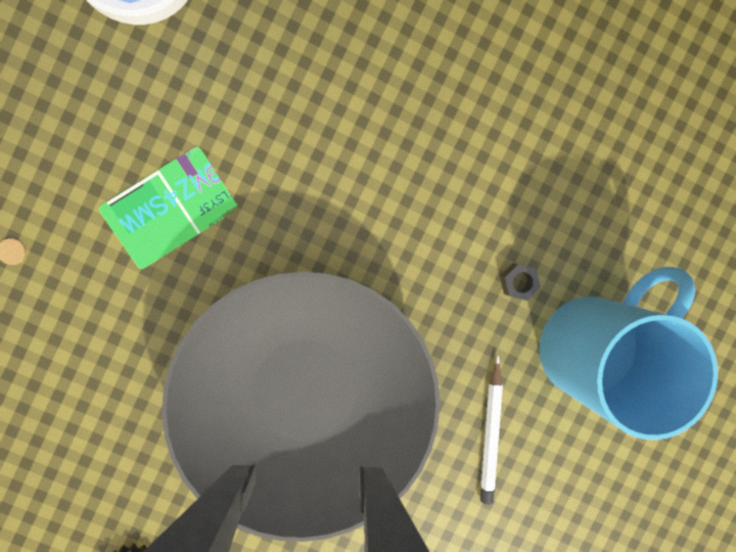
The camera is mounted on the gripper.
How far off is the nut seen at (x=530, y=285) from whoever took this picture? -> 45.9 cm
Compute the depth of the bowl seen at (x=301, y=401) in camera coordinates. -> 45.3 cm
Estimate depth: the card seen at (x=169, y=208). -> 43.3 cm
Say the depth of the point at (x=131, y=240). -> 43.3 cm
Give me the depth of the mug seen at (x=640, y=366). -> 46.7 cm
How far back from the lens is the coin seen at (x=12, y=251)? -> 42.4 cm
More than 30 cm between the camera and the pencil seen at (x=492, y=437)? Return a boolean. -> true
Say the depth of the point at (x=467, y=285). -> 46.3 cm
